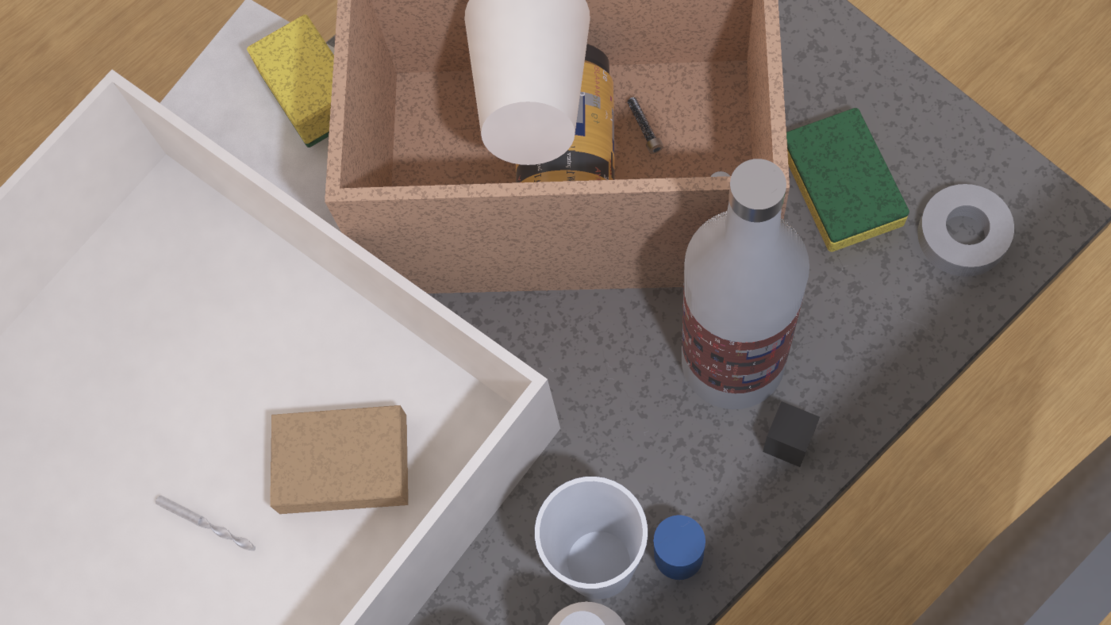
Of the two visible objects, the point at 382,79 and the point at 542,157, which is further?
the point at 382,79

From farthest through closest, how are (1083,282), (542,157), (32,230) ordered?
1. (1083,282)
2. (32,230)
3. (542,157)

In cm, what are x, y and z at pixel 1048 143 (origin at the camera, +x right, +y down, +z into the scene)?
(71.7, -24.5, 204.1)

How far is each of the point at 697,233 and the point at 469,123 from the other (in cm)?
31.3

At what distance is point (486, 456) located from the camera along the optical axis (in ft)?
2.949

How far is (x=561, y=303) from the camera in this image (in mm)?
1060

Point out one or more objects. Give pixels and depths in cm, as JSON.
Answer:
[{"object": "bolt", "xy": [645, 127], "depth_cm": 109.2}]

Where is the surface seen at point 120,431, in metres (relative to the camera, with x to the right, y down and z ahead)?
(-0.324, 0.089, 1.047)

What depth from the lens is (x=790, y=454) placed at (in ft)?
3.230

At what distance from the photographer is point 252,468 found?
3.377 ft

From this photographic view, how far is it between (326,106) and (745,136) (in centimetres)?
32.6

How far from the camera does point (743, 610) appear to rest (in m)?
1.844

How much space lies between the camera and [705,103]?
1.106m

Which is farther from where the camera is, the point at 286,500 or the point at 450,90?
the point at 450,90

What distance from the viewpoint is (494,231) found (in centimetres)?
95.9

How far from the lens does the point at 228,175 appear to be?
1022mm

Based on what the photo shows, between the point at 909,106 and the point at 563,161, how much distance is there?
287mm

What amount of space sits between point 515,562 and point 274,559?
0.173 meters
